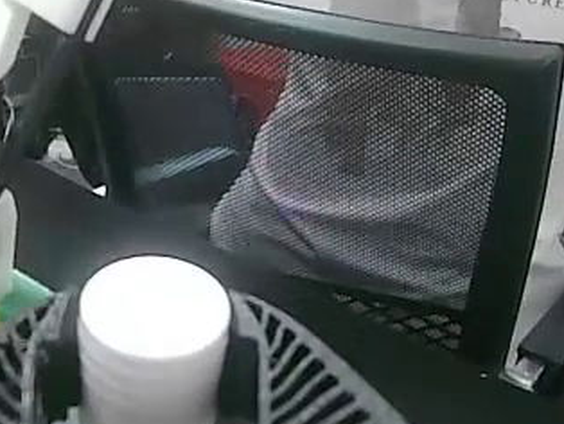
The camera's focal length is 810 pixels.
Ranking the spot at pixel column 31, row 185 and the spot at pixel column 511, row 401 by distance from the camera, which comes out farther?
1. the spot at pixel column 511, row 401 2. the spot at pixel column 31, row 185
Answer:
2
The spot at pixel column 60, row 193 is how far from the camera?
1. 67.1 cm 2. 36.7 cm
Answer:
1
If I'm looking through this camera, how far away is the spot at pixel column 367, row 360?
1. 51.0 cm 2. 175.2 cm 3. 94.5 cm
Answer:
1
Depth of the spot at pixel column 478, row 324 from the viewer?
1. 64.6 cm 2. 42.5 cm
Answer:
1
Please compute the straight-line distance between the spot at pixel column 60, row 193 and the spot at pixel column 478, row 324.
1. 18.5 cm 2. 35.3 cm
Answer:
2
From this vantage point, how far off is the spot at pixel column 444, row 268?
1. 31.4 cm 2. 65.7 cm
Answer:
2
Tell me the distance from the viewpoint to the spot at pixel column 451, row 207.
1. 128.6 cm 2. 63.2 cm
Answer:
2
